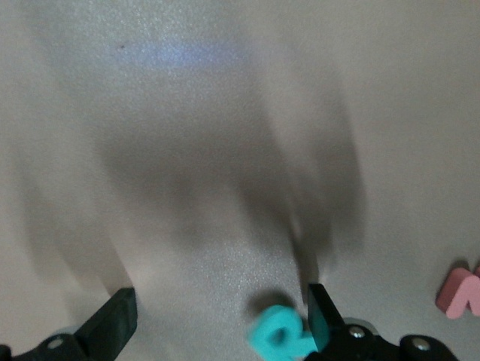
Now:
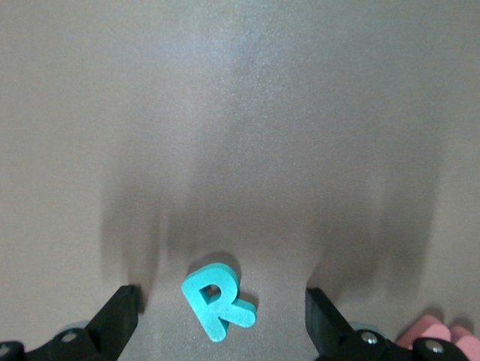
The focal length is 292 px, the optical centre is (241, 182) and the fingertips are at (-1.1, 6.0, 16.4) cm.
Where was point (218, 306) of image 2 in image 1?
[284, 348]
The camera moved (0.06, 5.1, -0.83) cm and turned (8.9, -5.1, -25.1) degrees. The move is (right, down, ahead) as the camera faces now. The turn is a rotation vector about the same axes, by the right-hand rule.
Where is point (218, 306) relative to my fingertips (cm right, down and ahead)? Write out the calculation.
Match in image 1: (284, 348)
Lens distortion: small
Without the rotation = (284, 348) rotated by (-8.9, 5.1, 25.1) degrees = (222, 423)
Parallax in y = 423 - 306 = 117 px
Pixels from centre = 423 - 182 = 241 px
Depth = (focal length * move down - pixels from centre * move ahead) / parallax = (292 * 5.1 - 241 * (-0.83)) / 117 = (1489.2 - (-200.03)) / 117 = 1689.23 / 117 = 14.4 cm
Right of the camera = (x - centre x) * depth / focal length = (218 - 241) * 14.4 / 292 = -1.1 cm
Down from the camera = (y - centre y) * depth / focal length = (306 - 182) * 14.4 / 292 = 6.1 cm
Offset = (right, down, depth) - fingertips = (-1.1, 6.1, 14.4) - (-1.1, 6.0, 16.4) = (0.0, 0.1, -2.0) cm
Between the fingers? yes
